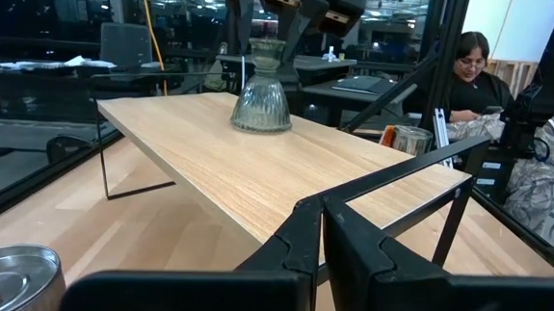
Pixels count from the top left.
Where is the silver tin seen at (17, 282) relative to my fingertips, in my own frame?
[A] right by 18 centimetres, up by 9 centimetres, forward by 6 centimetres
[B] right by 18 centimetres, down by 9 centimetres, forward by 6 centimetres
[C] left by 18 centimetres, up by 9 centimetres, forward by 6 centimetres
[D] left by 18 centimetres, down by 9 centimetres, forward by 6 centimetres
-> D
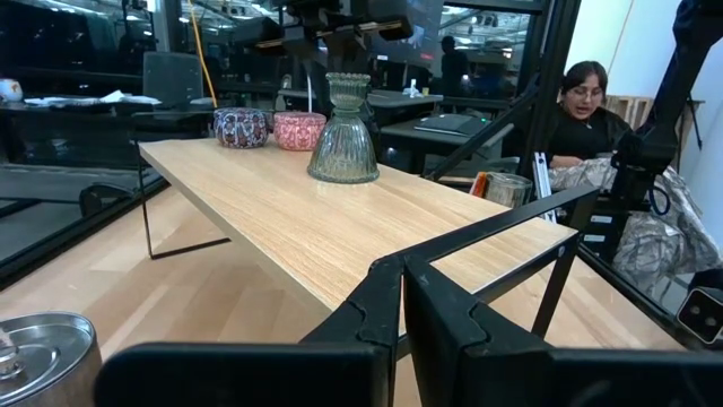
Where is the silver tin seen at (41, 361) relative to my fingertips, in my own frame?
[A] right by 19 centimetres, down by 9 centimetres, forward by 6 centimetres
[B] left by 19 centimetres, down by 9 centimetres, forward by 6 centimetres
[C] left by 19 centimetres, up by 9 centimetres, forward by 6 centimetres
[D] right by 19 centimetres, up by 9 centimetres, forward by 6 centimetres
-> B
